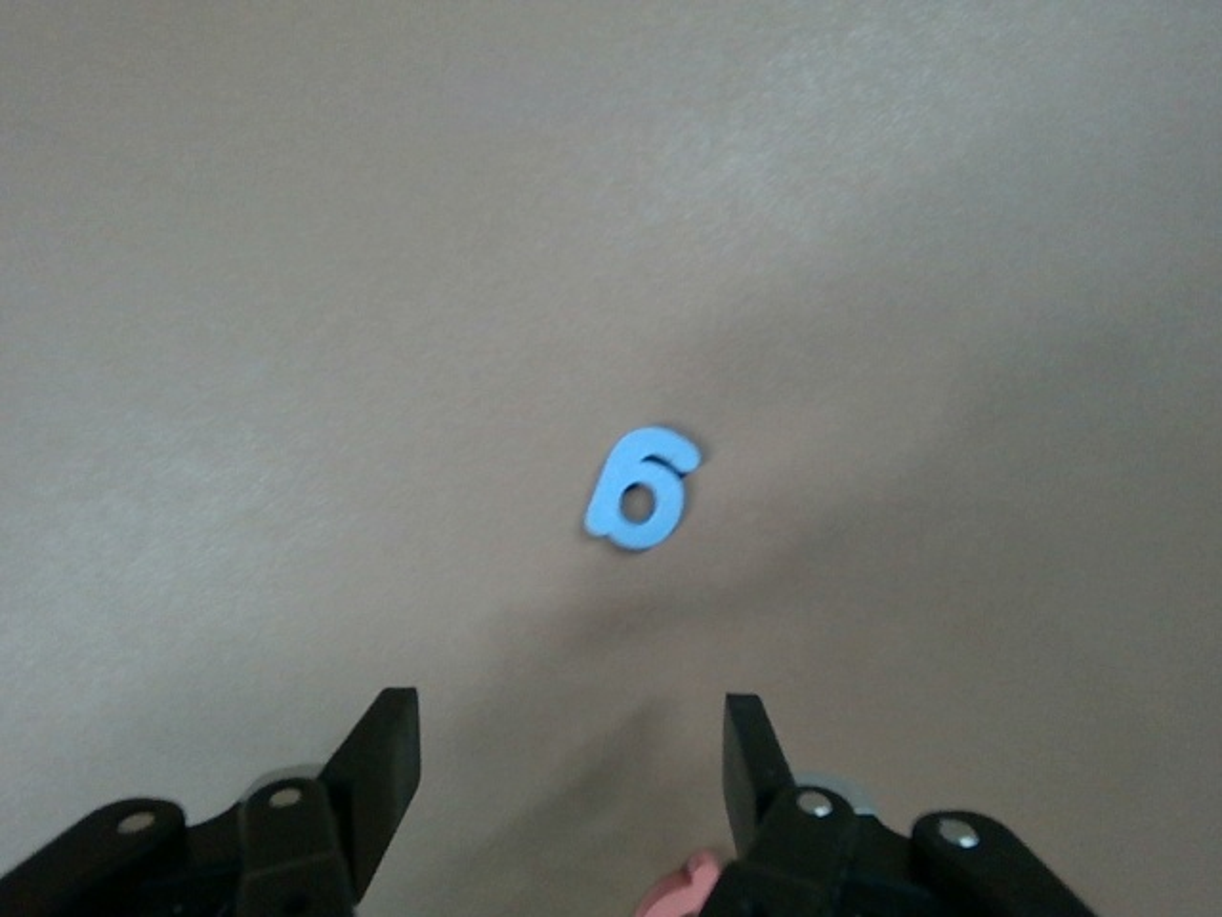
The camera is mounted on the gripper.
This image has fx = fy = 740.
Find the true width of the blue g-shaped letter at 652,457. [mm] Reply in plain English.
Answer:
The width across the blue g-shaped letter at 652,457 works out to 23 millimetres.
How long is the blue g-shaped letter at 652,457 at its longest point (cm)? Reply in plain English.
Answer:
The span of the blue g-shaped letter at 652,457 along its longest direction is 3.3 centimetres.
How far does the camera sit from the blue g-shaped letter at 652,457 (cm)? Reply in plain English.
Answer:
The blue g-shaped letter at 652,457 appears at a camera distance of 20.0 centimetres.
